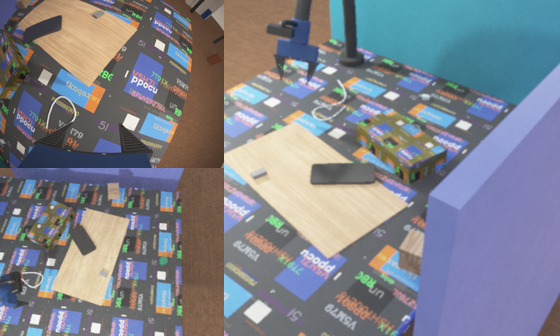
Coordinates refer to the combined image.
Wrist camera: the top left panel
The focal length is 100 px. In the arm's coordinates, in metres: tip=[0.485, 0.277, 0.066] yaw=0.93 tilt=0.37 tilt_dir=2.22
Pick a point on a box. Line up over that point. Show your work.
Box: pixel (10, 66)
Going straight down, the gripper lands at: (97, 116)
Offset right in the picture ≈ -0.241 m
Offset up in the picture ≈ 0.111 m
Picture right, in the arm's axes = (cos(yaw), sin(yaw)) = (cos(0.93), sin(0.93)) = (0.598, 0.802)
Picture up, in the arm's axes = (-sin(yaw), cos(yaw)) = (-0.802, 0.598)
Move = offset right · picture right + offset up · picture up = -0.241 · (0.598, 0.802) + 0.111 · (-0.802, 0.598) = (-0.233, -0.127) m
Target = tip + move = (0.485, 0.277) + (-0.233, -0.127) = (0.252, 0.150) m
Distance to move = √((-0.233)² + (-0.127)²) = 0.265 m
Lined up already (within 0.02 m)? 0.265 ≥ 0.02, so no
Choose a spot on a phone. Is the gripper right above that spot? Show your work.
Phone: pixel (42, 29)
Going straight down, the gripper lands at: (97, 116)
Offset right in the picture ≈ -0.196 m
Offset up in the picture ≈ 0.258 m
Picture right, in the arm's axes = (cos(yaw), sin(yaw)) = (cos(0.93), sin(0.93)) = (0.598, 0.802)
Picture up, in the arm's axes = (-sin(yaw), cos(yaw)) = (-0.802, 0.598)
Move = offset right · picture right + offset up · picture up = -0.196 · (0.598, 0.802) + 0.258 · (-0.802, 0.598) = (-0.324, -0.003) m
Target = tip + move = (0.485, 0.277) + (-0.324, -0.003) = (0.161, 0.274) m
Distance to move = √((-0.324)² + (-0.003)²) = 0.324 m
Lined up (within 0.02 m)? 0.324 ≥ 0.02, so no
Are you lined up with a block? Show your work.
Block: pixel (98, 14)
Going straight down, the gripper lands at: (97, 116)
Offset right in the picture ≈ -0.008 m
Offset up in the picture ≈ 0.303 m
Picture right, in the arm's axes = (cos(yaw), sin(yaw)) = (cos(0.93), sin(0.93)) = (0.598, 0.802)
Picture up, in the arm's axes = (-sin(yaw), cos(yaw)) = (-0.802, 0.598)
Move = offset right · picture right + offset up · picture up = -0.008 · (0.598, 0.802) + 0.303 · (-0.802, 0.598) = (-0.248, 0.175) m
Target = tip + move = (0.485, 0.277) + (-0.248, 0.175) = (0.237, 0.452) m
Distance to move = √((-0.248)² + 0.175²) = 0.304 m
Lined up (within 0.02 m)? 0.304 ≥ 0.02, so no
